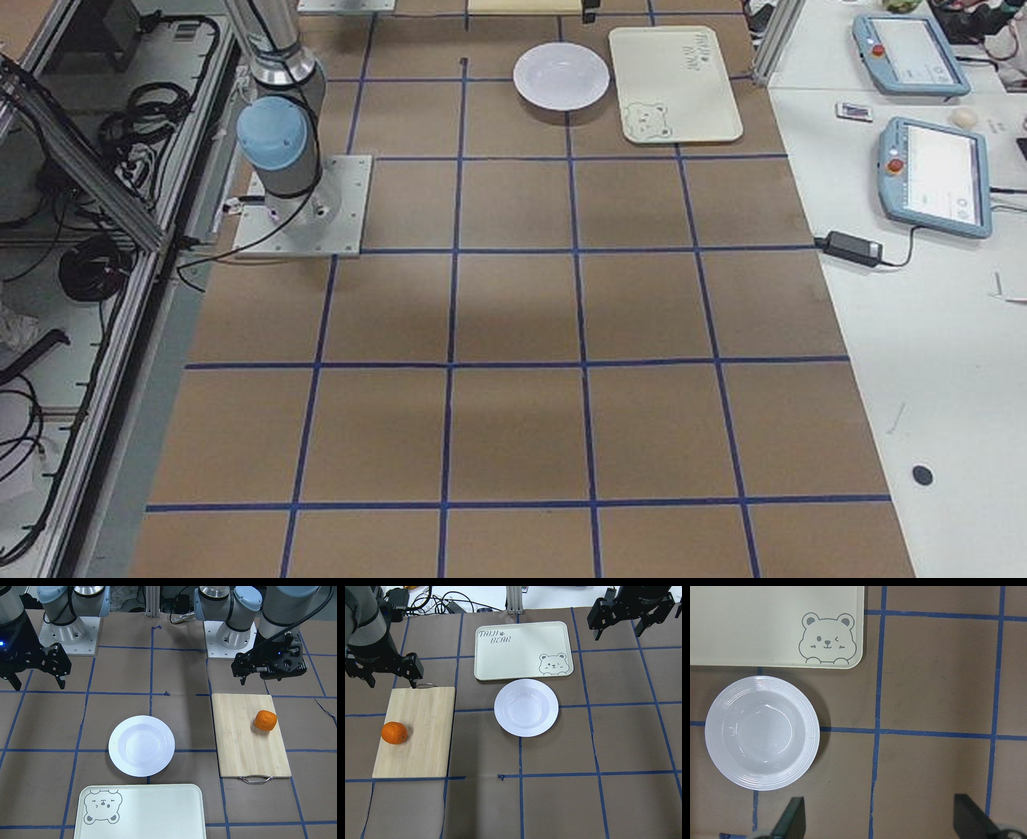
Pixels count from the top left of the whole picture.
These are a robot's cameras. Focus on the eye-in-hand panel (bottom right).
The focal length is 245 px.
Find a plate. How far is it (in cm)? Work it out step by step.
Location: (713, 733)
Opposite edges: (762, 675), (762, 790)
Span in pixels = 790 - 675 = 115 px
Real span ~ 22.4 cm
Depth = focal length * real span / span in pixels = 245 * 22.4 / 115 = 47.7 cm
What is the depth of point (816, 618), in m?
0.491
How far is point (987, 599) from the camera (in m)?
0.488
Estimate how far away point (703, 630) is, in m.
0.495
